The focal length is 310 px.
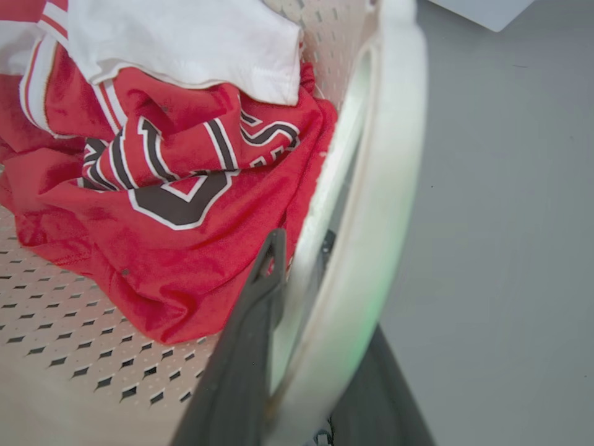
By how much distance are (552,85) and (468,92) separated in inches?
4.64

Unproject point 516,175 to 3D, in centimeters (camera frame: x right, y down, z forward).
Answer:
(29.6, -6.4, 40.7)

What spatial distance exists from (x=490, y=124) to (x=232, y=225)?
0.395 metres

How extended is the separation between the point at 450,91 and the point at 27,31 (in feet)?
1.461

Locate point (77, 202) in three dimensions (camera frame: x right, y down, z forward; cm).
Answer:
(-13.3, -1.3, 18.2)

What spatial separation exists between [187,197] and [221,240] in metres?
0.033

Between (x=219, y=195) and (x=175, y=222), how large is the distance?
30mm

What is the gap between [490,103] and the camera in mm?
406

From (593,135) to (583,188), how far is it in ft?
0.242

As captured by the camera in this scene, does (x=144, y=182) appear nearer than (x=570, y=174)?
Yes

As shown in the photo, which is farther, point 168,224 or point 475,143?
point 475,143

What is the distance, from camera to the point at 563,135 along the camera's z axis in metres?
0.404

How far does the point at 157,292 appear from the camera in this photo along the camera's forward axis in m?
0.181

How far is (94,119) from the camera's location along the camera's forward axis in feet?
0.619

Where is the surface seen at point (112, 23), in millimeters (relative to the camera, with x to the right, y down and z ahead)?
(-109, -118, 175)

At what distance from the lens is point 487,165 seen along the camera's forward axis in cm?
40.6

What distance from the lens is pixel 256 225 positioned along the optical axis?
19.2 centimetres

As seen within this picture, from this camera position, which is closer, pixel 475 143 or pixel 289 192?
pixel 289 192

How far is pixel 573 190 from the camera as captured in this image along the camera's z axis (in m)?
0.402

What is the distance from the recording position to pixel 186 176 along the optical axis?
18.4 centimetres

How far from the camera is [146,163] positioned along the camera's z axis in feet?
0.559
